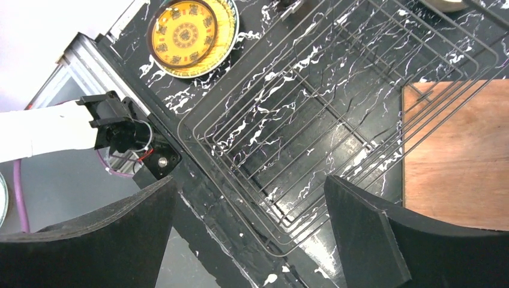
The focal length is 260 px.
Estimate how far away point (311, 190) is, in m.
0.451
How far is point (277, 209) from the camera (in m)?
0.463
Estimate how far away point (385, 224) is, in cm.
8.1
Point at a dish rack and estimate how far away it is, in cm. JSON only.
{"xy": [283, 128], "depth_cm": 47.5}
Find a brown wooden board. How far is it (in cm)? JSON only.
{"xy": [457, 164], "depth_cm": 38.6}
